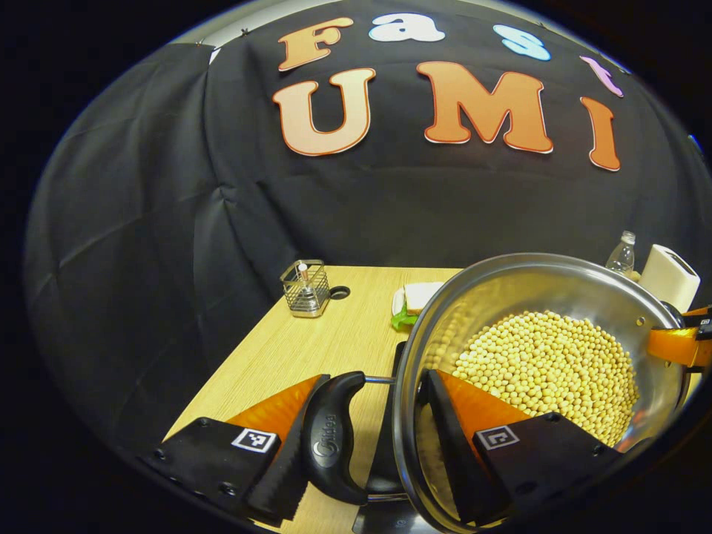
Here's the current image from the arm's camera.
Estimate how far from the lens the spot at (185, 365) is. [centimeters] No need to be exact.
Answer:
48
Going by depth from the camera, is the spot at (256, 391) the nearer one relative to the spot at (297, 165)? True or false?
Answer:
True.
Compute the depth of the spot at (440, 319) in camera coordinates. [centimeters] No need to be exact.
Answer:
14
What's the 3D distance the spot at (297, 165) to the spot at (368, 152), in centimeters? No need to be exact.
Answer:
21
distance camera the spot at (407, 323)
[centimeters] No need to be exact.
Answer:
42
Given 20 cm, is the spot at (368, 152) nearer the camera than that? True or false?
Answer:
False.
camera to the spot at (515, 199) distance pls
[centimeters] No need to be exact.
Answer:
47
